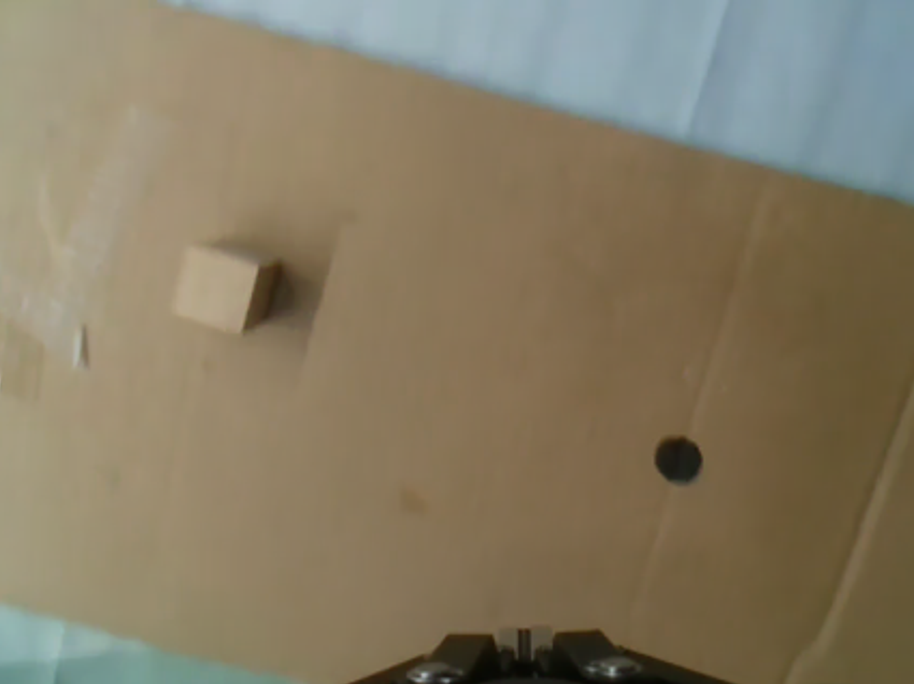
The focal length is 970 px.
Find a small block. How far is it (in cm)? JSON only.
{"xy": [226, 280], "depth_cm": 39.2}
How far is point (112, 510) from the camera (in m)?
0.44
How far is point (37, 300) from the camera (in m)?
0.42
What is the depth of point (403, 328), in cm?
41.7
